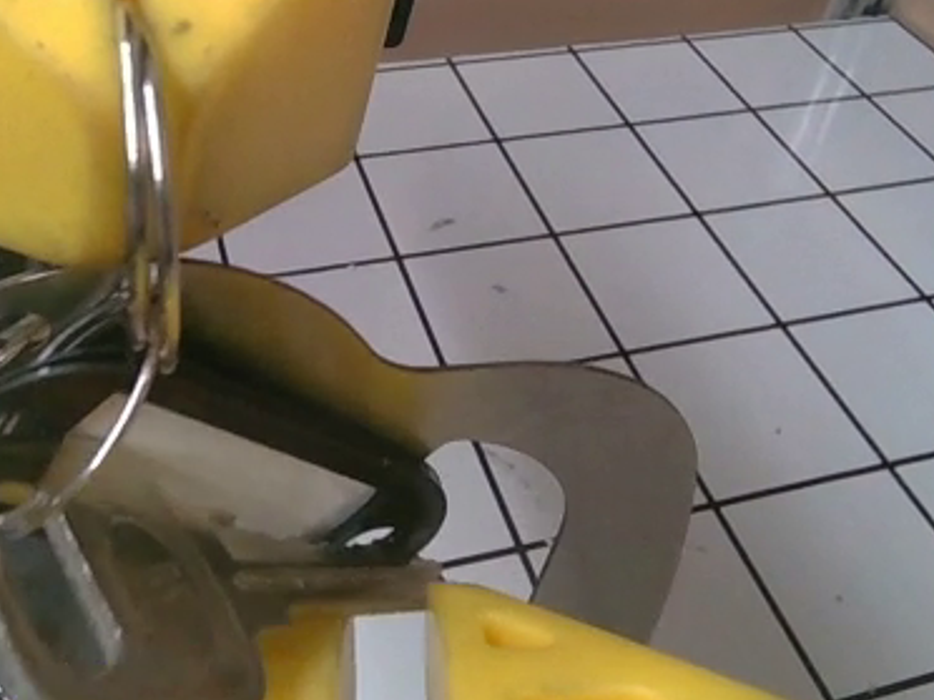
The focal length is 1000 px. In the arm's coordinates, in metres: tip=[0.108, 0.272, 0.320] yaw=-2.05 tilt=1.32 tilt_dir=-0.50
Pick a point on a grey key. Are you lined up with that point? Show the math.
Grey key: pixel (106, 600)
Going straight down, the gripper lands at: (390, 639)
Error right in the image ~ -0.023 m
Error up in the image ~ -0.010 m (measured in the arm's xy plane; from this camera angle, the point appears above the landing spot)
Image right, in the arm's axes = (cos(yaw), sin(yaw)) = (cos(-2.05), sin(-2.05)) = (-0.461, -0.887)
Image up, in the arm's axes = (-sin(yaw), cos(yaw)) = (0.887, -0.461)
Move = error right * image right + error up * image up = -0.023 * (-0.461, -0.887) + (-0.010) * (0.887, -0.461) = (0.002, 0.025) m
Target = tip + move = (0.108, 0.272) + (0.002, 0.025) = (0.110, 0.297) m
Length of the move = sqrt(0.002**2 + 0.025**2) = 0.025 m
Lined up (within 0.02 m)? 0.025 >= 0.02, so no
